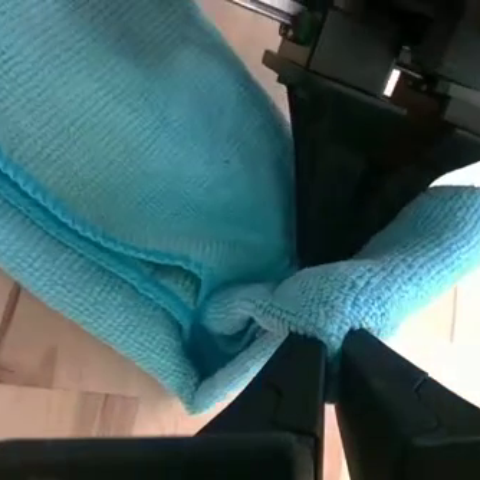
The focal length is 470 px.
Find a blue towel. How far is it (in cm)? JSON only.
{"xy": [68, 121], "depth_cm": 12.7}
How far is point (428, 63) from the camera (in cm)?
12.9
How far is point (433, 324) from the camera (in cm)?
26.5
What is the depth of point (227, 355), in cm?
14.6
